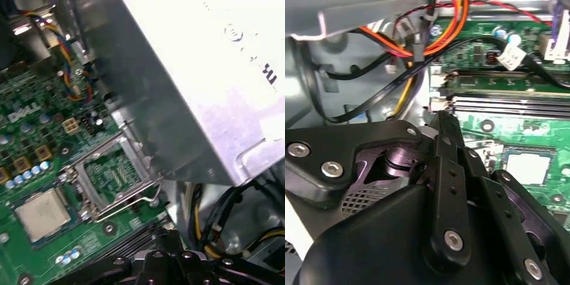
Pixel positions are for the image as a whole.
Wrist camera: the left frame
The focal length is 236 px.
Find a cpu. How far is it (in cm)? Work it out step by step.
Location: (44, 212)
Edges: (23, 225), (62, 204)
Size in pixels = √((62 − 23)² + (225 − 204)²) = 44 px
True size ≈ 3.4 cm
Distance from the camera = focal length × true size ÷ size in pixels = 236 × 3.4 ÷ 44 = 18.2 cm
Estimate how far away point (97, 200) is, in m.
0.192
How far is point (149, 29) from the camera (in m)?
0.070
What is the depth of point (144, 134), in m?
0.160
